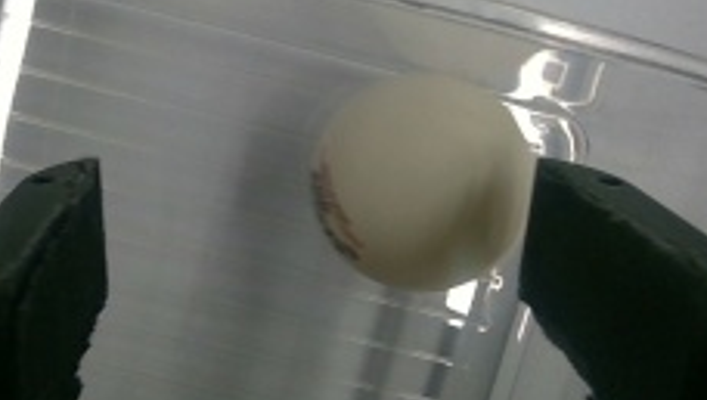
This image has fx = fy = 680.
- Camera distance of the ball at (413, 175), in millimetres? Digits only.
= 116
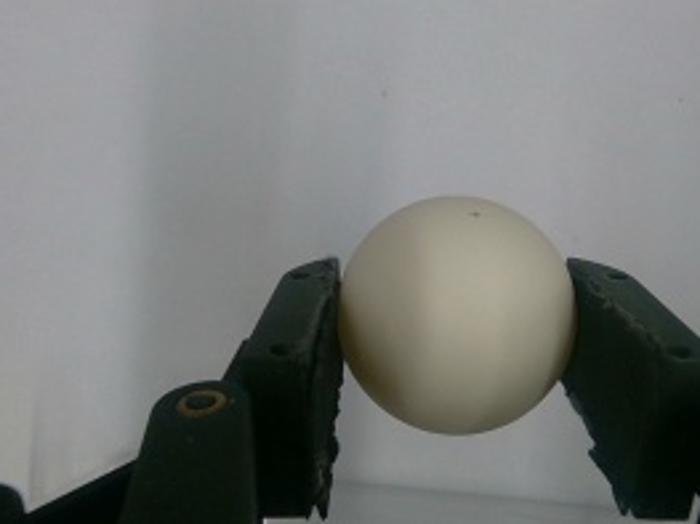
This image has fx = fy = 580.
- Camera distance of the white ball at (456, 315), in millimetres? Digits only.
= 76
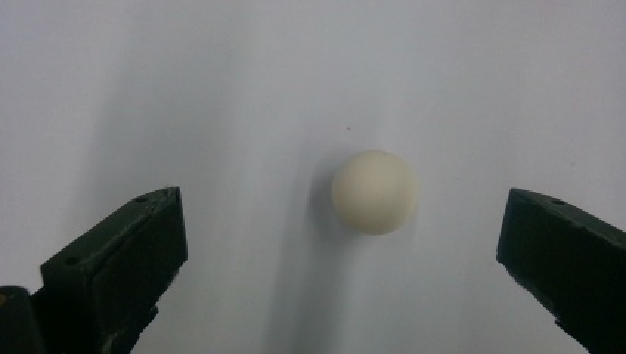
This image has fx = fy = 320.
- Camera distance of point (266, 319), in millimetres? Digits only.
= 172
